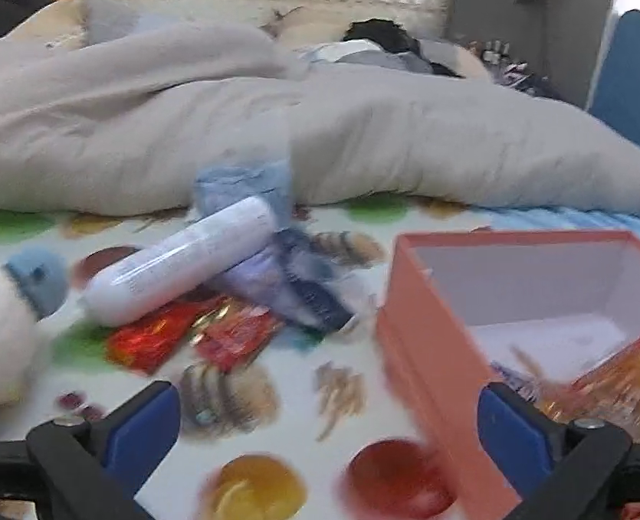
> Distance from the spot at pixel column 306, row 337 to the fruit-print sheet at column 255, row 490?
7.6 inches
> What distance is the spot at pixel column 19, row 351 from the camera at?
15.6 inches
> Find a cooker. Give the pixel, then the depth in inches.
Not visible
